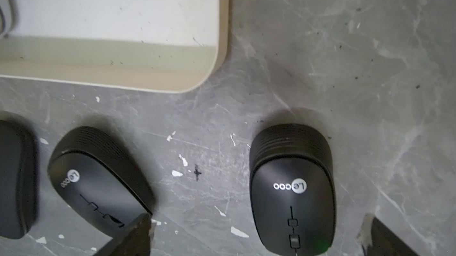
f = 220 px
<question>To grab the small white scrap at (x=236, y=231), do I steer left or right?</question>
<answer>left</answer>
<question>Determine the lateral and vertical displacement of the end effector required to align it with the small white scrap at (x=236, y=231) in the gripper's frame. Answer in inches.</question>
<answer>left by 0.6 in, down by 3.5 in</answer>
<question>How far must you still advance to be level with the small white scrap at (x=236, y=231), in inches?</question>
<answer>2.3 in</answer>
